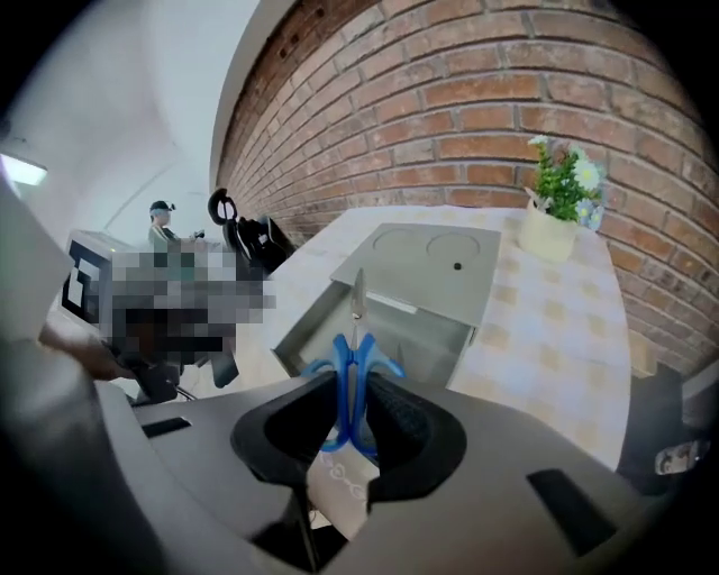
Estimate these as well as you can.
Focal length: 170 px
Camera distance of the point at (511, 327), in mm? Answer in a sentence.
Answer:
It's about 170 mm away.
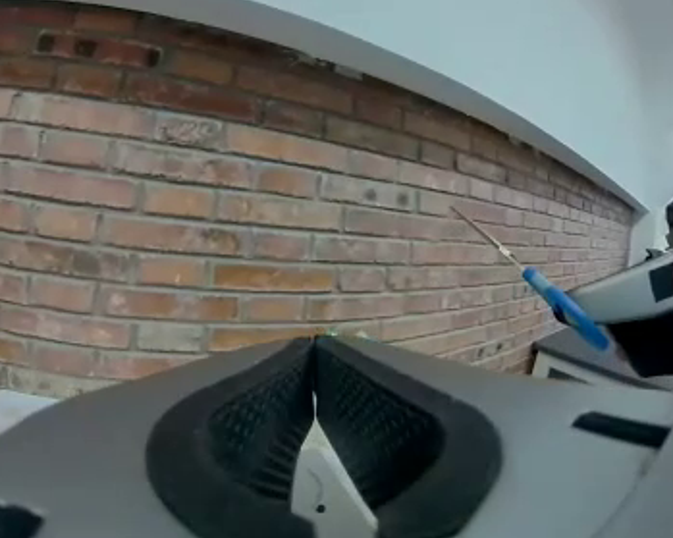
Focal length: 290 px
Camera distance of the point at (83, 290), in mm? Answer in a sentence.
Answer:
It's about 373 mm away.
